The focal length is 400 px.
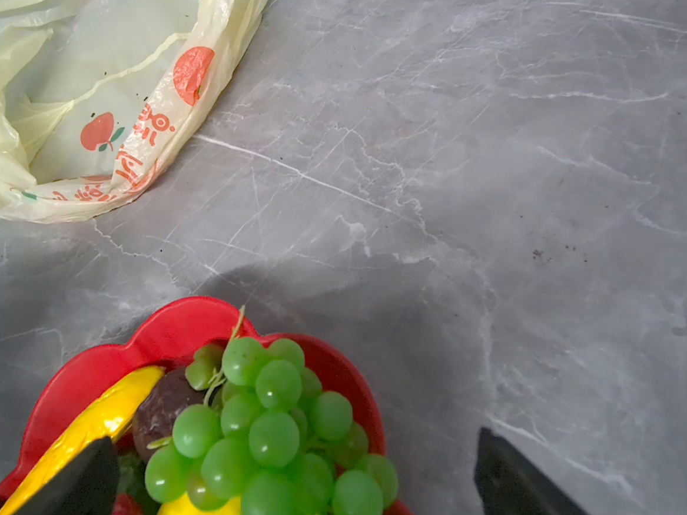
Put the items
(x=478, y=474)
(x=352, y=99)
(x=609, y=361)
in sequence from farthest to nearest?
(x=352, y=99), (x=609, y=361), (x=478, y=474)

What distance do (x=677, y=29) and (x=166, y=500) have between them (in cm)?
37.7

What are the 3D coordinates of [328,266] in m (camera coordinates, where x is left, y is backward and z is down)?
(0.011, -0.266, 0.005)

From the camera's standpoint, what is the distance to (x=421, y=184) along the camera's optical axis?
0.273 metres

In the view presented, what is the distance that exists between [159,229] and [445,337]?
0.229 meters

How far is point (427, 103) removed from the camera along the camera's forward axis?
294 mm

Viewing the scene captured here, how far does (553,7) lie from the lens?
300 millimetres

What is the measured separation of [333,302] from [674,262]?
0.177 m

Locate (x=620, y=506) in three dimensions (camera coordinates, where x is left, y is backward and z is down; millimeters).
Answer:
(-119, -201, 102)

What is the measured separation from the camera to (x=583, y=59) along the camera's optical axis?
0.919 ft

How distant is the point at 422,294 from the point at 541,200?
8.7cm

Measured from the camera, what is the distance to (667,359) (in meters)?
0.216

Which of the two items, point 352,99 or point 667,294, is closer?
point 667,294

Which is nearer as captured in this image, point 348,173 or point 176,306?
point 176,306

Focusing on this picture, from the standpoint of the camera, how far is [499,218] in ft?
0.836

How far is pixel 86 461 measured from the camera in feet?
0.274

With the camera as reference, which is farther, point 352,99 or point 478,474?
point 352,99

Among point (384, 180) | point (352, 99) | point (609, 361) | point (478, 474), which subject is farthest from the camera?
point (352, 99)

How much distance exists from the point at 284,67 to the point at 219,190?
0.394 ft

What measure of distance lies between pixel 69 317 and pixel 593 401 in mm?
351

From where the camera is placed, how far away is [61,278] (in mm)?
312

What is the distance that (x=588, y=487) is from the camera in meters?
0.205

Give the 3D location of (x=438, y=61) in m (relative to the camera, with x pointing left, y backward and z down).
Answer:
(-0.069, -0.305, -0.138)
